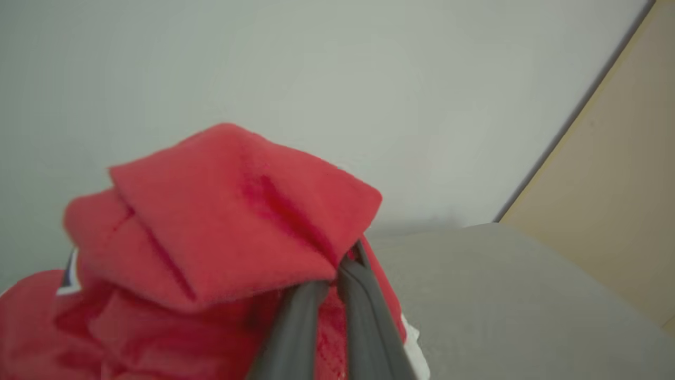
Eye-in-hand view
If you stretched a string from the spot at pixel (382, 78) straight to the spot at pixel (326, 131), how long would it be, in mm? About 119 millimetres
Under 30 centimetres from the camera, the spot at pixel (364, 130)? No
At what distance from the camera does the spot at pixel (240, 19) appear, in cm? About 27.8 centimetres
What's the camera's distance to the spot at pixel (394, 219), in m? About 0.624 metres
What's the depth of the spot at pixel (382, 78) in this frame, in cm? About 39.4 centimetres
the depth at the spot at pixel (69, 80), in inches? About 9.9 inches
